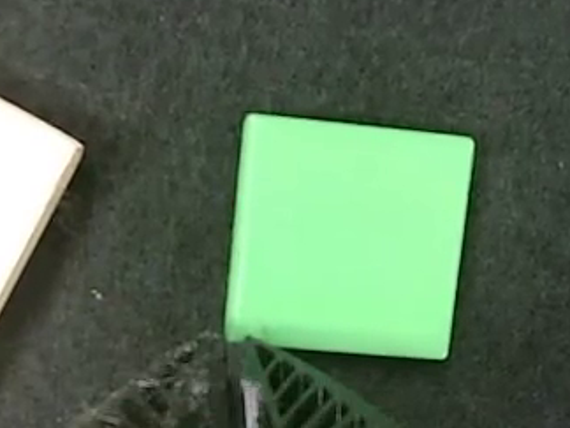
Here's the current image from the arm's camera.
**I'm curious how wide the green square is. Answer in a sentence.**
The green square is roughly 3.7 centimetres across.

